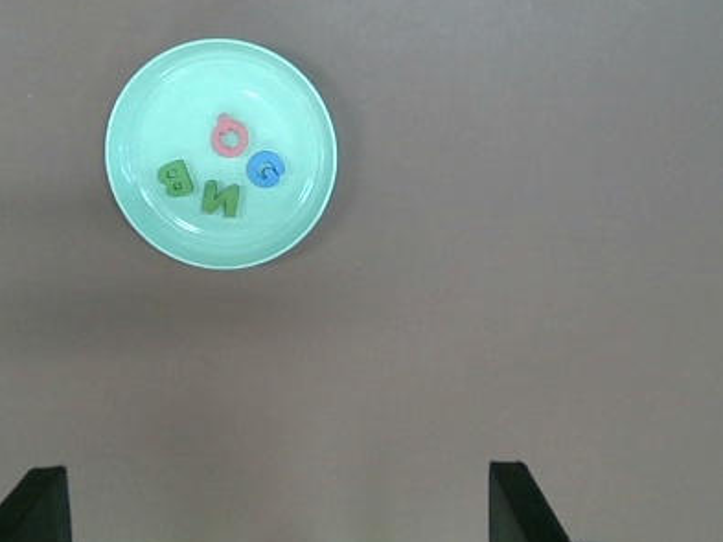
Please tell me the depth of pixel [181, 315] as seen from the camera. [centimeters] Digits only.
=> 66.1
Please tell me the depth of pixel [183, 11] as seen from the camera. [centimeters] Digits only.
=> 58.5
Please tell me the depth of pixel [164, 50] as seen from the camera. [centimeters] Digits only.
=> 59.4
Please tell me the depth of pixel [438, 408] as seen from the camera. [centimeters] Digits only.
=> 69.8
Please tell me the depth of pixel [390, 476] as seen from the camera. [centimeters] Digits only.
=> 71.7
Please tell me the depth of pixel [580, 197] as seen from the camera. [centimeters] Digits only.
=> 64.6
